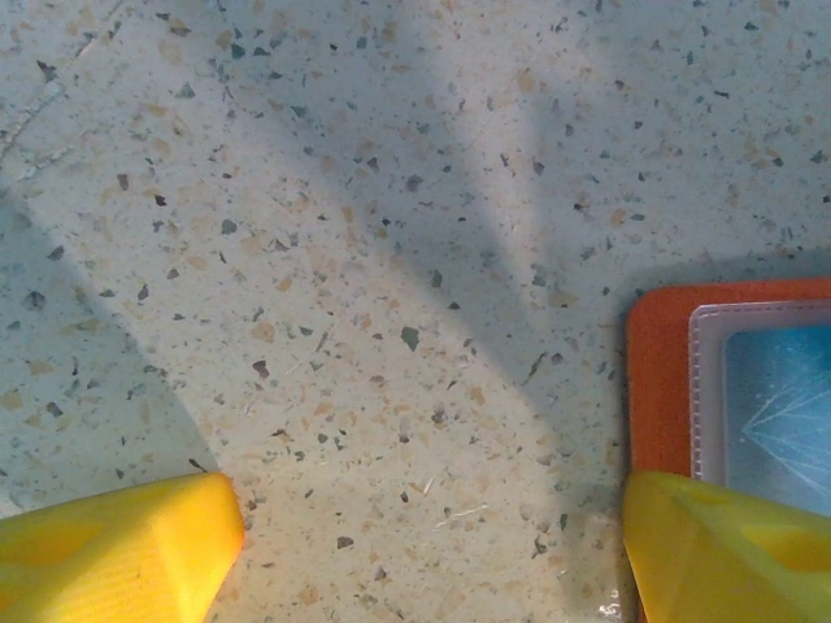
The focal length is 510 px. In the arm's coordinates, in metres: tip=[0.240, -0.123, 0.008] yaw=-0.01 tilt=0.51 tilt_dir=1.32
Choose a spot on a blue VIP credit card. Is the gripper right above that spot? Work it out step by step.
Blue VIP credit card: at (777, 369)
Spot straight below the gripper: (421, 493)
Error right in the image ≈ 0.064 m
Error up in the image ≈ 0.024 m
Image right, in the arm's axes = (cos(yaw), sin(yaw)) = (cos(-0.01), sin(-0.01)) = (1.000, -0.010)
Image up, in the arm's axes = (-sin(yaw), cos(yaw)) = (0.010, 1.000)
Move = error right × image right + error up × image up = 0.064 × (1.000, -0.010) + 0.024 × (0.010, 1.000) = (0.064, 0.023) m
Goal = tip + move = (0.240, -0.123) + (0.064, 0.023) = (0.304, -0.100) m
Distance to move = √(0.064² + 0.023²) = 0.068 m
Lined up (within 0.02 m)? 0.068 ≥ 0.02, so no
